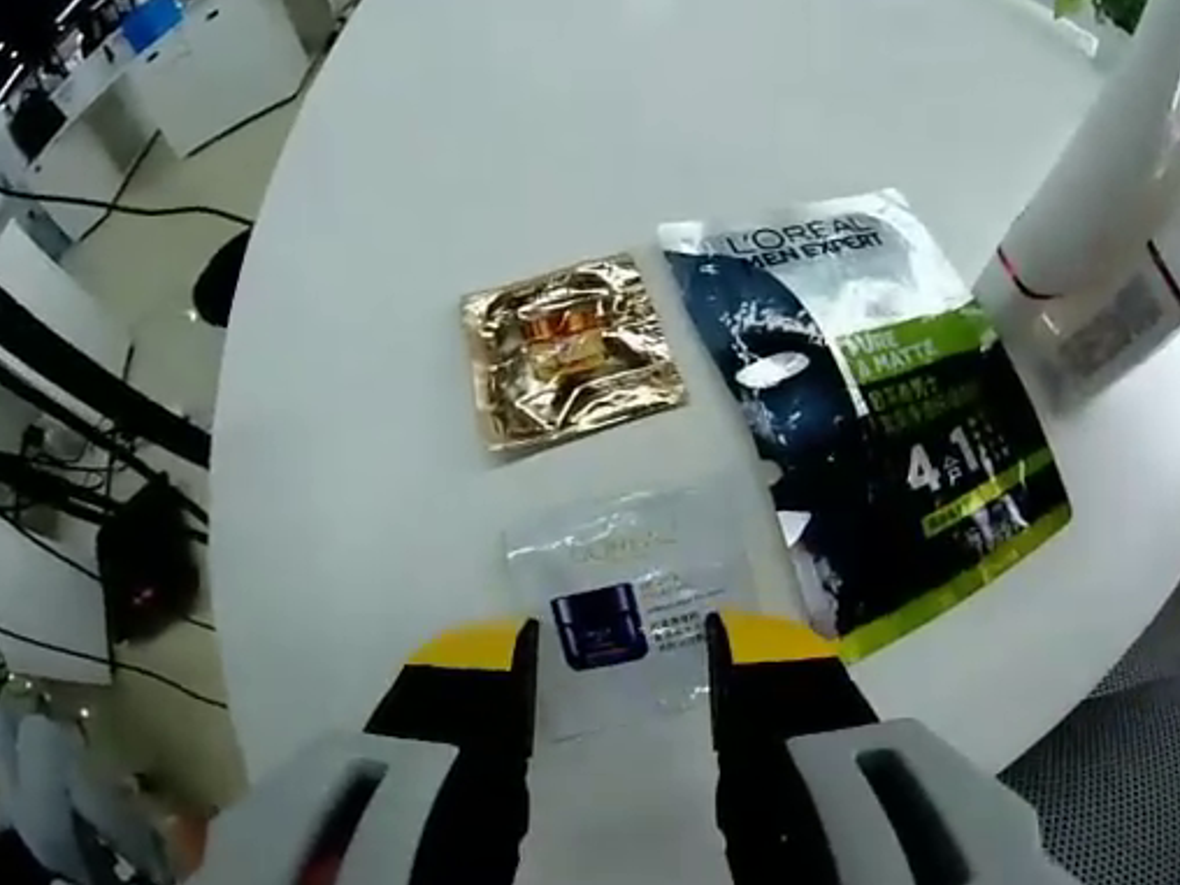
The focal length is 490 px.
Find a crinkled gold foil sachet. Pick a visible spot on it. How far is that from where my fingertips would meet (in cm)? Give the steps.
Where the fingertips would meet: at (603, 582), depth ≈ 12.4 cm
Crinkled gold foil sachet: at (572, 354), depth ≈ 15.7 cm
Ahead = object depth − fingertip depth = 15.7 − 12.4 = 3.3 cm
Right of the fingertips ≈ -1.0 cm
Down from the fingertips ≈ -6.3 cm
Distance = √(ahead² + right² + down²) = √(3.3² + (-1.0)² + (-6.3)²) = 7.2 cm
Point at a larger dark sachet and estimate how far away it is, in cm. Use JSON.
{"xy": [869, 400], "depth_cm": 14.2}
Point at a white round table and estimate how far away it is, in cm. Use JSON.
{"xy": [542, 61], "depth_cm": 24.9}
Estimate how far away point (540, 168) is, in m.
0.200
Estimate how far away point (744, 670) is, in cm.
7.6
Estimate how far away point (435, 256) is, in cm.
18.0
